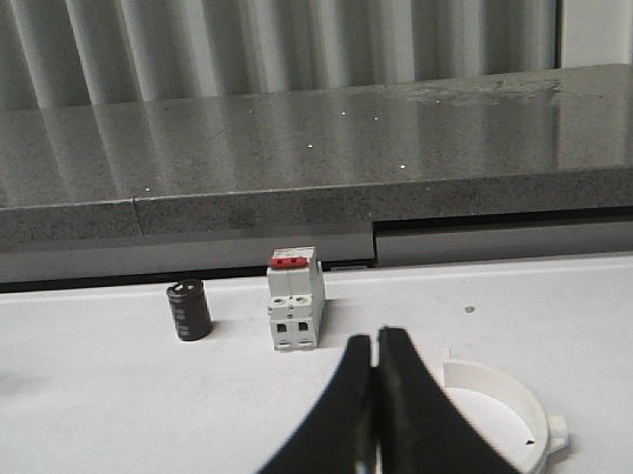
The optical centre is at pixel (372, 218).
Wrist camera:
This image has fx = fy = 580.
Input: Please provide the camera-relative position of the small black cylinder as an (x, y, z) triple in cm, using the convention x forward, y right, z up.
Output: [49.3, -15.8, -6.7]
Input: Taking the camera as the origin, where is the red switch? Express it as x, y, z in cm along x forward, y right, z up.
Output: [47.1, -7.7, -3.6]
